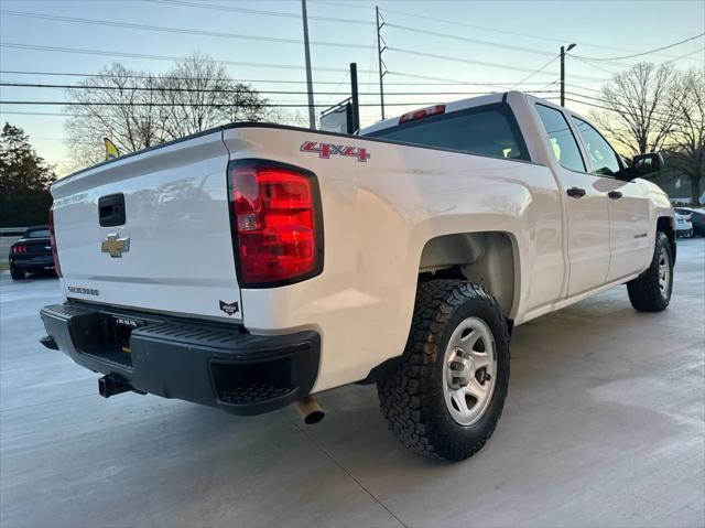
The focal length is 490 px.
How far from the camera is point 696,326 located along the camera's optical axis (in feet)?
15.6

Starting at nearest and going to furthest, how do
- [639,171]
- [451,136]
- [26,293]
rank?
[451,136] → [639,171] → [26,293]

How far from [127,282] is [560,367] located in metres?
3.16

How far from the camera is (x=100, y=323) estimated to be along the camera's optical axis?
2502 millimetres

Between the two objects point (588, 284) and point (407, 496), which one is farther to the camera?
point (588, 284)

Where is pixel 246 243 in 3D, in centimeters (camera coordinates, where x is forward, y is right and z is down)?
(171, -37, -7)

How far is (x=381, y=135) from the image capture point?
13.4 feet

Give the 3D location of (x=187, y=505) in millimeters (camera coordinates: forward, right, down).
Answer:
(2221, -751, 1101)

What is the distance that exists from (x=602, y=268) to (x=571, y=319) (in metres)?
1.64

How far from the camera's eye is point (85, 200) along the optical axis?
8.25 ft

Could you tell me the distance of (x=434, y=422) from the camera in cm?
220

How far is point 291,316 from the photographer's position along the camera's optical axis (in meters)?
1.72

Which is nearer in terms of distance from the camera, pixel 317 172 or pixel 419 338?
pixel 317 172

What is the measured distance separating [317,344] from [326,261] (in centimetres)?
30

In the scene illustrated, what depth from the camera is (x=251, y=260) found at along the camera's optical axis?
1.71 metres

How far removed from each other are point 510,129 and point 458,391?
1.96 m

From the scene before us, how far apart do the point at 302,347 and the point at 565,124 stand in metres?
3.18

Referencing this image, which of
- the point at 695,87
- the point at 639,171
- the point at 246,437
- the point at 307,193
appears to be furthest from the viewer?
the point at 695,87

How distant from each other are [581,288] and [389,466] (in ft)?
7.18

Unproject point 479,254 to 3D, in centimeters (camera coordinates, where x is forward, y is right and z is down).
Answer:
(294, 77, -6)

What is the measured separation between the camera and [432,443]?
2.23 meters

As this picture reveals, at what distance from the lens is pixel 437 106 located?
12.1 feet

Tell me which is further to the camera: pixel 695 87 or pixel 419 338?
pixel 695 87
